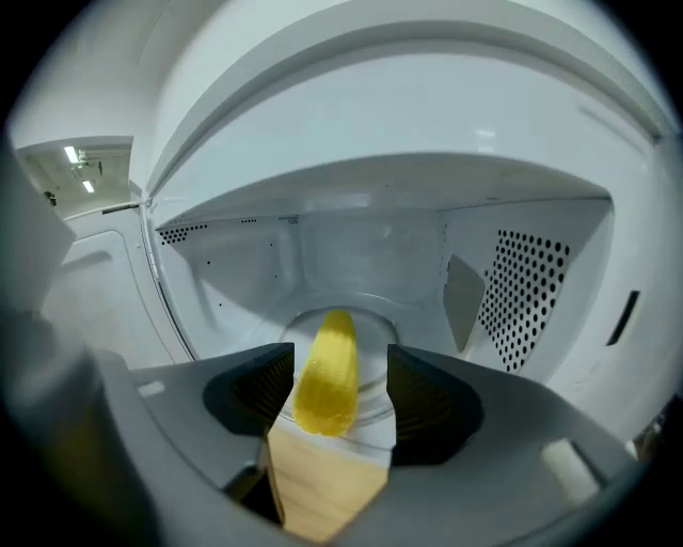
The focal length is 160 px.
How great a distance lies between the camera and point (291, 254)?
0.35 m

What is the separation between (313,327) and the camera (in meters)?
0.25

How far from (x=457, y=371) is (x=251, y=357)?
85 mm

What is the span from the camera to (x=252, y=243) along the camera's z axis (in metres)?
0.26

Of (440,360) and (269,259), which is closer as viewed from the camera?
(440,360)

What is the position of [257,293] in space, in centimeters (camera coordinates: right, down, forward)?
(-15.6, 4.3, 27.7)

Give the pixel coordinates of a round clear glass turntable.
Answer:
(376, 322)

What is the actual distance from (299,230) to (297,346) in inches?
9.45

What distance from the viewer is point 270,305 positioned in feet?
0.96

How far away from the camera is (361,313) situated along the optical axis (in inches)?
10.81

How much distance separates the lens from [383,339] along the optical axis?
21.8cm

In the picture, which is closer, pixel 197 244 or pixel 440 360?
pixel 440 360

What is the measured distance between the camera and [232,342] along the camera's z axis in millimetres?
197

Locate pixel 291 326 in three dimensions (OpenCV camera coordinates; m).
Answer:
(-0.083, 0.094, 0.254)

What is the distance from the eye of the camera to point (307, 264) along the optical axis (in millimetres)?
366

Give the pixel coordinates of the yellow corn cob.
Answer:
(327, 374)

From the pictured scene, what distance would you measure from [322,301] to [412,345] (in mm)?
180

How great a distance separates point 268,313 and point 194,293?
0.448 feet

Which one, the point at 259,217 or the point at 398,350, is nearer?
the point at 398,350
